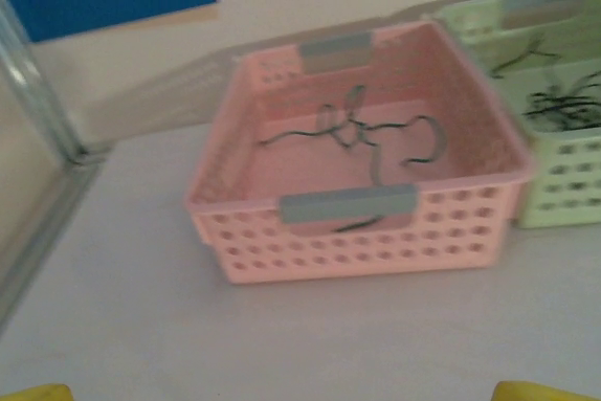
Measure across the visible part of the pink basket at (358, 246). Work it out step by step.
Real span ≈ 21.1 cm
Edges: (200, 162), (524, 139)
Apparent span = √((524 - 200)² + (162 - 139)²) = 325 px
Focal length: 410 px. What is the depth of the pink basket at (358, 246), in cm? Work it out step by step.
Distance from the camera = focal length · real span / apparent span = 410 · 21.1 / 325 = 26.6 cm
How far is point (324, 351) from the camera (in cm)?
26.1
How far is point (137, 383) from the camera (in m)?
0.272
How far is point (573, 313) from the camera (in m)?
0.244
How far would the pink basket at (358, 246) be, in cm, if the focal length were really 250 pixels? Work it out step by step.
Distance from the camera = focal length · real span / apparent span = 250 · 21.1 / 325 = 16.2 cm
